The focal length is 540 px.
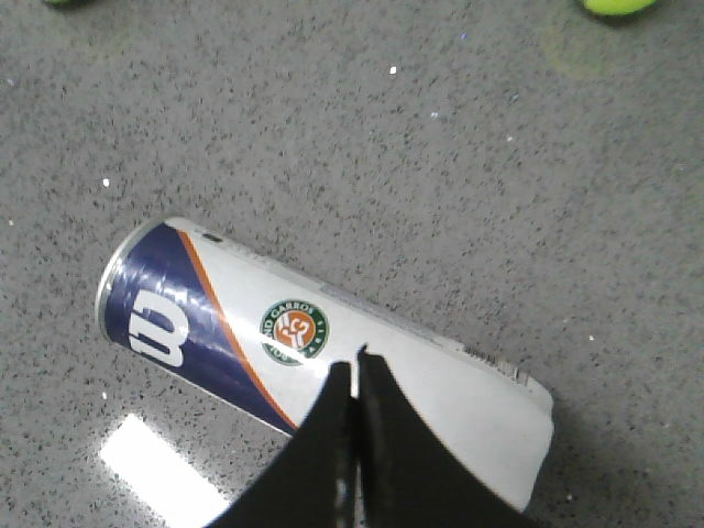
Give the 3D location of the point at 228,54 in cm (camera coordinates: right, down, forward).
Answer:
(-8.8, -14.3, 39.7)

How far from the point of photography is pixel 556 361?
0.300 m

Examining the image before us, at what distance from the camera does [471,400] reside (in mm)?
220

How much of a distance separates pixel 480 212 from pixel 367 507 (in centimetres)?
26.4

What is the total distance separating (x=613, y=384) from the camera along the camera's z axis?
294 mm

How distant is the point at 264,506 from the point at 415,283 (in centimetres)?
26.1

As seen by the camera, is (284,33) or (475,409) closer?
(475,409)

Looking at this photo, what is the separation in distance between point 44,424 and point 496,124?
0.326 m

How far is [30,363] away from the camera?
313mm

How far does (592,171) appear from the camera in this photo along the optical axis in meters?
0.346

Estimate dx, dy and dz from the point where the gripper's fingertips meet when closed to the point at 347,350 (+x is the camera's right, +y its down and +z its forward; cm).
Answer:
(-0.4, 1.0, 11.2)

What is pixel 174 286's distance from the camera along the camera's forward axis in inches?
9.56

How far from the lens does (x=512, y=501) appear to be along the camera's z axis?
21.1 centimetres

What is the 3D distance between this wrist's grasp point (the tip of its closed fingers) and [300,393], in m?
0.117

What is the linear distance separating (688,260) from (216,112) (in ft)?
1.026

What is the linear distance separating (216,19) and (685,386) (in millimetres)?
391

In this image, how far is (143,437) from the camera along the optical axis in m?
0.294

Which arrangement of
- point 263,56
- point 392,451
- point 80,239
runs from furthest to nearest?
point 263,56, point 80,239, point 392,451

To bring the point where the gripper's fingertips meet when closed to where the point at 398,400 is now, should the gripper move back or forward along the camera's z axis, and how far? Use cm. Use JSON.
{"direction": "back", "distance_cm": 2.3}

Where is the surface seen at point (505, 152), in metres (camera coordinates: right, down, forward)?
(0.102, -0.065, 0.354)

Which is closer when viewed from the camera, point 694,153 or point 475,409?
point 475,409

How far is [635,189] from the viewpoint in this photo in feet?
1.113

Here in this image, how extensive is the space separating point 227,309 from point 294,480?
173mm

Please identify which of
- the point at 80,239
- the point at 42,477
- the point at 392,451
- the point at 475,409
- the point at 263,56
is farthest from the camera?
the point at 263,56

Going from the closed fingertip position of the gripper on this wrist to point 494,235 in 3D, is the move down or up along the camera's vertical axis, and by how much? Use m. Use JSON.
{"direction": "up", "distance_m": 0.041}

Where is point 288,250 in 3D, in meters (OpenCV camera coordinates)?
(-0.037, -0.001, 0.333)

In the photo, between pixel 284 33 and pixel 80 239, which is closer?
pixel 80 239
